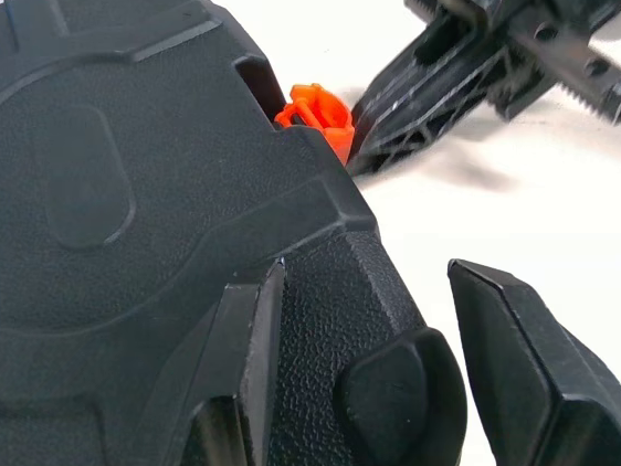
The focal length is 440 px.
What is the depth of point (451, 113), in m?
0.155
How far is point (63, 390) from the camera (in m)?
0.102
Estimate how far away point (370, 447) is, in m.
0.093
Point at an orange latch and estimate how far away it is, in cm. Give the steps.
Location: (318, 109)
Opposite edges: (291, 99), (353, 138)
Span in the image = √((353 - 291)² + (138 - 99)²) = 73 px
True span ≈ 2.5 cm
Depth = focal length × true span / span in the image = 440 × 2.5 / 73 = 15.1 cm
